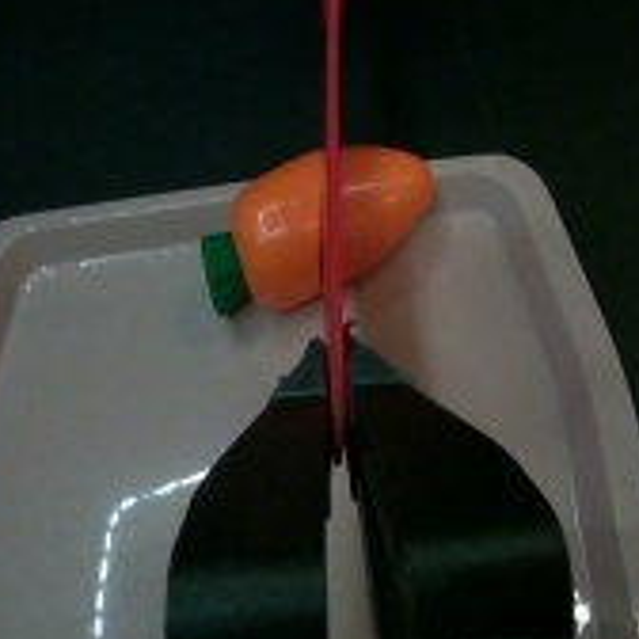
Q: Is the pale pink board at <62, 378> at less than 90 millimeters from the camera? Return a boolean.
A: False
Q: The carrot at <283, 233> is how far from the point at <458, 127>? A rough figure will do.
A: 102 millimeters
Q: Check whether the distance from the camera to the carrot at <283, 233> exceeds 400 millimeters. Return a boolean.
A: False
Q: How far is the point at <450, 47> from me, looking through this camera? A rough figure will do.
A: 277 millimeters
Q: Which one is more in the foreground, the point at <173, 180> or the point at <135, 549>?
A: The point at <135, 549>
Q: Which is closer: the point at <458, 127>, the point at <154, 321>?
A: The point at <154, 321>
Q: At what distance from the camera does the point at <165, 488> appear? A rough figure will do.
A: 191 millimeters
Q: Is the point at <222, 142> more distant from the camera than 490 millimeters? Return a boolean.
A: False
